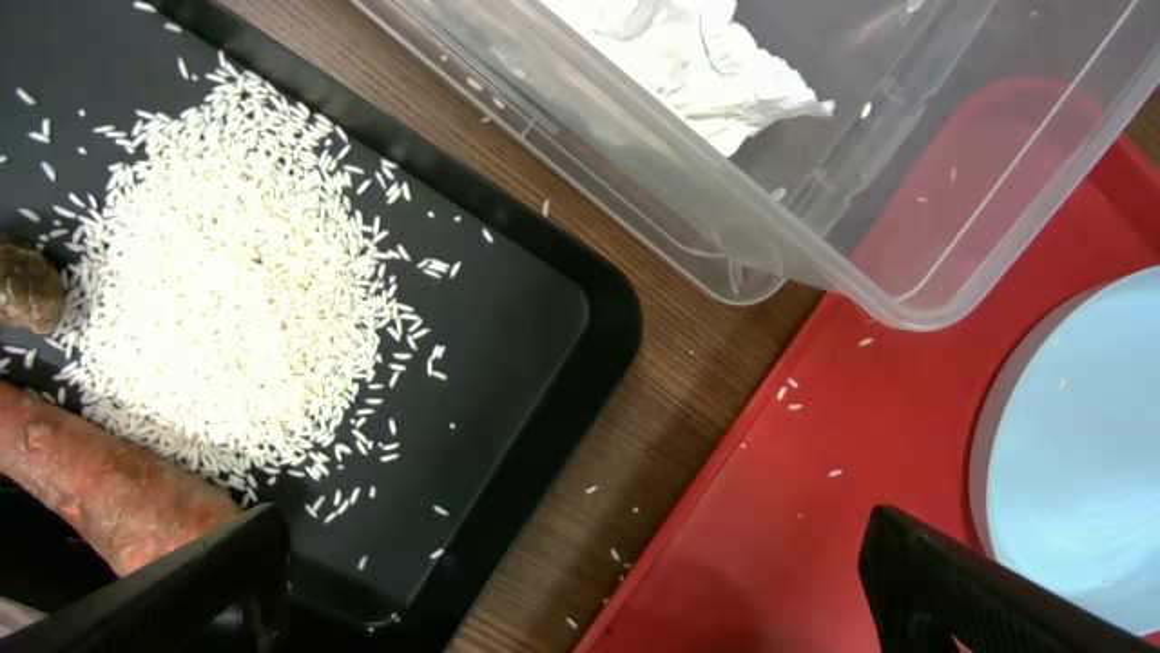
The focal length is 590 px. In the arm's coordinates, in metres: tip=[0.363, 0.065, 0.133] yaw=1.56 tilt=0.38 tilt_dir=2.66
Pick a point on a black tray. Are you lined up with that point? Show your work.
Black tray: pixel (533, 316)
Spot straight below the gripper: (515, 370)
Offset right in the picture ≈ 0.007 m
Offset up in the picture ≈ 0.021 m
Picture right, in the arm's axes = (cos(yaw), sin(yaw)) = (cos(1.56), sin(1.56)) = (0.011, 1.000)
Picture up, in the arm's axes = (-sin(yaw), cos(yaw)) = (-1.000, 0.011)
Move = offset right × picture right + offset up × picture up = 0.007 × (0.011, 1.000) + 0.021 × (-1.000, 0.011) = (-0.021, 0.007) m
Goal = tip + move = (0.363, 0.065) + (-0.021, 0.007) = (0.342, 0.072) m
Length of the move = √((-0.021)² + 0.007²) = 0.022 m
Lined up (within 0.02 m)? 0.022 ≥ 0.02, so no
